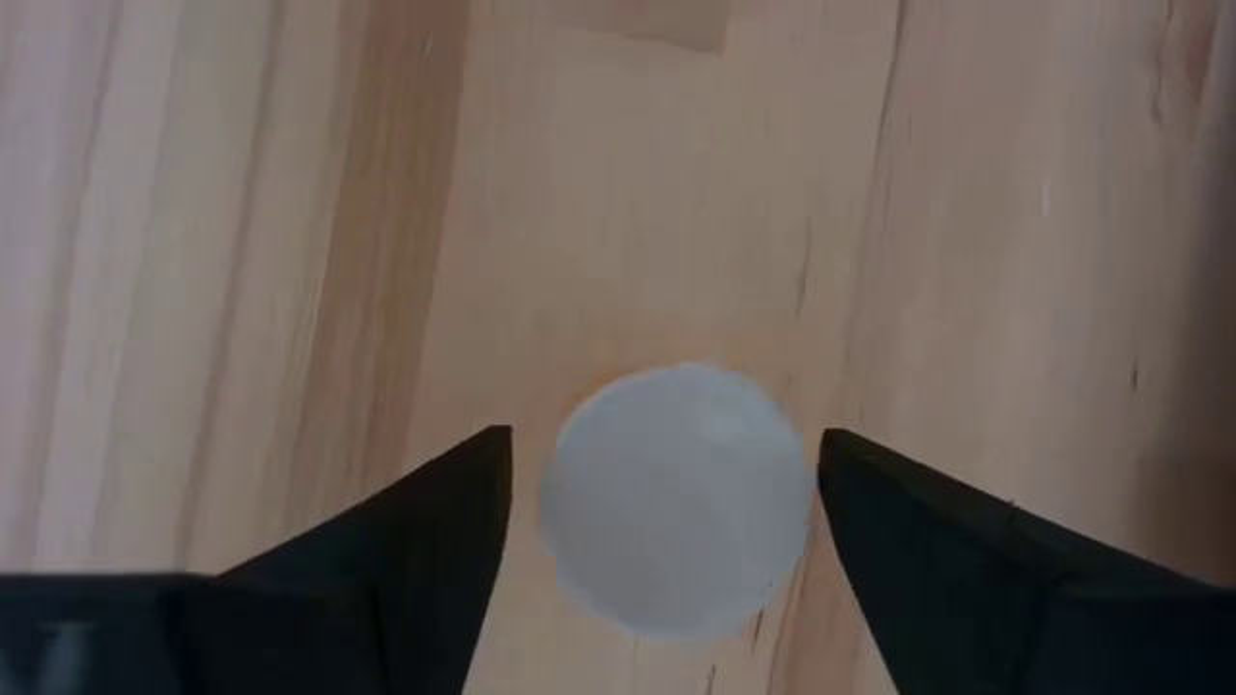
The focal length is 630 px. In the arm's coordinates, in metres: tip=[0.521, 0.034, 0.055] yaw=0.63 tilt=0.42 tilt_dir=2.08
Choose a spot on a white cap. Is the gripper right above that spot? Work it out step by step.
White cap: pixel (674, 500)
Where the gripper would land: (679, 462)
Gap right in the image ≈ -0.002 m
Gap up in the image ≈ -0.005 m
Image right, in the arm's axes = (cos(yaw), sin(yaw)) = (cos(0.63), sin(0.63)) = (0.808, 0.589)
Image up, in the arm's axes = (-sin(yaw), cos(yaw)) = (-0.589, 0.808)
Move = gap right * image right + gap up * image up = -0.002 * (0.808, 0.589) + (-0.005) * (-0.589, 0.808) = (0.001, -0.005) m
Goal = tip + move = (0.521, 0.034) + (0.001, -0.005) = (0.522, 0.029) m
Length of the move = sqrt(0.001^2 + (-0.005)^2) = 0.005 m
Lined up (within 0.02 m)? 0.005 < 0.02, so yes
